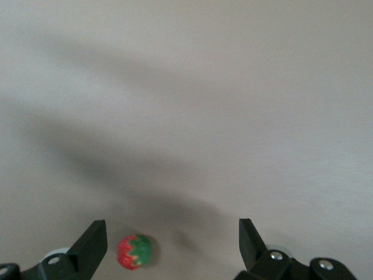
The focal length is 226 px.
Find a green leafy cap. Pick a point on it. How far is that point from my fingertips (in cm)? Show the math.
Where the fingertips would meet: pixel (172, 223), depth ~ 16.4 cm
Green leafy cap: pixel (134, 251), depth ~ 21.5 cm
Ahead = object depth - fingertip depth = 21.5 - 16.4 = 5.1 cm
Right of the fingertips ~ -4.0 cm
Down from the fingertips ~ 4.6 cm
Total distance = sqrt(ahead**2 + right**2 + down**2) = sqrt(5.1**2 + (-4.0)**2 + 4.6**2) = 7.9 cm
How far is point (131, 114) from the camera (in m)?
0.255
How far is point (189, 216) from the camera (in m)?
0.226
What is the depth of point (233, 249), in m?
0.214
